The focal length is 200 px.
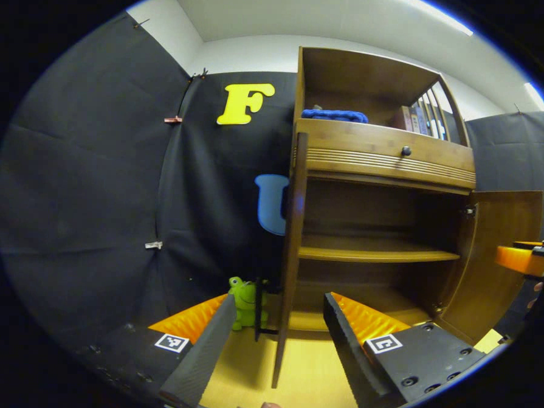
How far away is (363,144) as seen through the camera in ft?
1.389

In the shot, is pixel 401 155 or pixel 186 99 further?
pixel 186 99

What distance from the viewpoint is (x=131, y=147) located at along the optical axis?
2.094ft

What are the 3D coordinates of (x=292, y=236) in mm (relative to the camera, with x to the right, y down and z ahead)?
(19, 35, 179)

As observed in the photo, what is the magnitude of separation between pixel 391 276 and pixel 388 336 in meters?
0.871

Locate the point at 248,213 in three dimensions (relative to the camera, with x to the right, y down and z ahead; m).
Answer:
(-0.108, 0.048, 0.901)

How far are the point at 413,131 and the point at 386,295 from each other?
2.591ft

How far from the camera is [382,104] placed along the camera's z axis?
75.9 centimetres

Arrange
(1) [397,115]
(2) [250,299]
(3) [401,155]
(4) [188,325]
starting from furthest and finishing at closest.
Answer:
(1) [397,115] → (2) [250,299] → (3) [401,155] → (4) [188,325]

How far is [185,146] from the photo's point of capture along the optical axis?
905mm

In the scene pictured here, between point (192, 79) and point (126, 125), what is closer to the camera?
point (126, 125)

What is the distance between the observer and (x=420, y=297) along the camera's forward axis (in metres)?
0.507

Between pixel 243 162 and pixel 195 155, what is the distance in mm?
256

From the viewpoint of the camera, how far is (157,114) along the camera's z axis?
2.439 feet

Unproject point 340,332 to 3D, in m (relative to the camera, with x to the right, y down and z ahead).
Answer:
(0.040, 0.087, 0.087)

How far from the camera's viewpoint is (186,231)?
0.906 metres

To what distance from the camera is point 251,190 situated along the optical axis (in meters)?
0.898

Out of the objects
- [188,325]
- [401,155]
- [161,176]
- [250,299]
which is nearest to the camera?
[188,325]

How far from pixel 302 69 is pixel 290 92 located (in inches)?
18.11

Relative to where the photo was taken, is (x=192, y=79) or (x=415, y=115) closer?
(x=415, y=115)

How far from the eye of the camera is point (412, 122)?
1.932 feet

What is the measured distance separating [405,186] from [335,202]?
1.211ft

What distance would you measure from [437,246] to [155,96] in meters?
1.402
